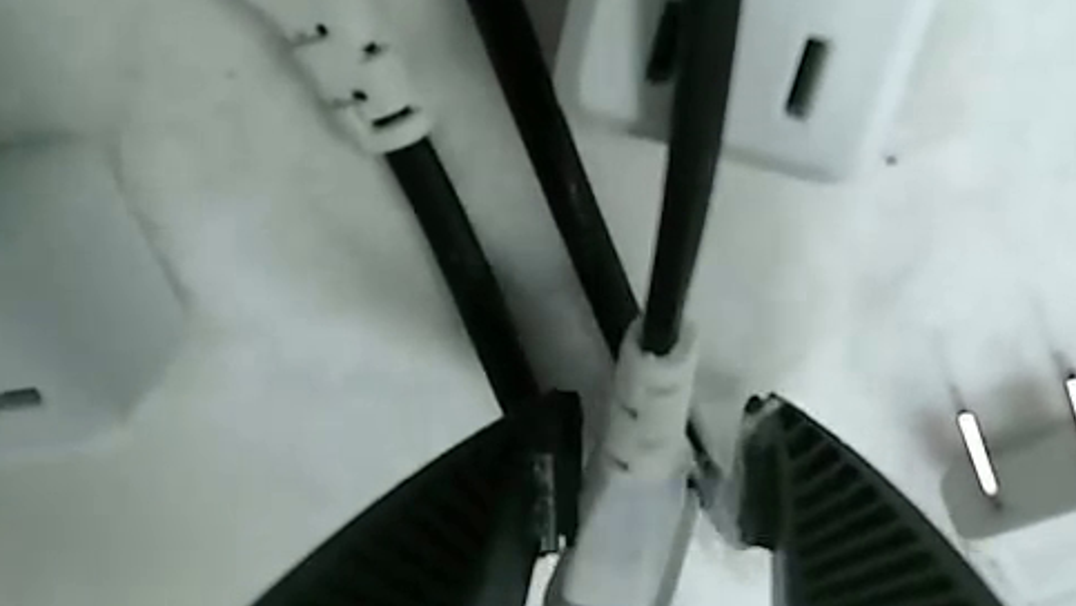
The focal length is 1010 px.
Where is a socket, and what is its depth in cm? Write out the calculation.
Position in the image: (45, 317)
Edges: (49, 143), (49, 448)
Span in pixels = 448 - 143 = 305 px
True span ≈ 3.4 cm
Depth = focal length × true span / span in pixels = 1010 × 3.4 / 305 = 11.3 cm
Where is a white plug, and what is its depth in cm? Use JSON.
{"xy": [1045, 506], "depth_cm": 12.4}
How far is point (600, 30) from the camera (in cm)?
8.8
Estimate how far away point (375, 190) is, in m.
0.115
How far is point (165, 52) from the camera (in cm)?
10.8
